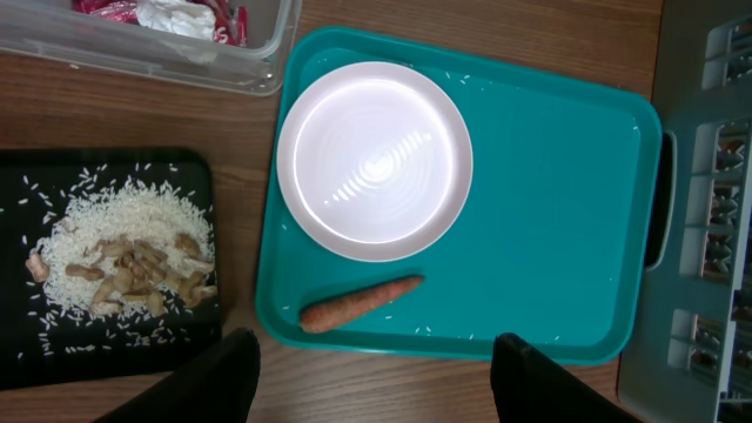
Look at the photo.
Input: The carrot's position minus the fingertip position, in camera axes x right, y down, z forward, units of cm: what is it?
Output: (-4.6, 6.2, 26.1)
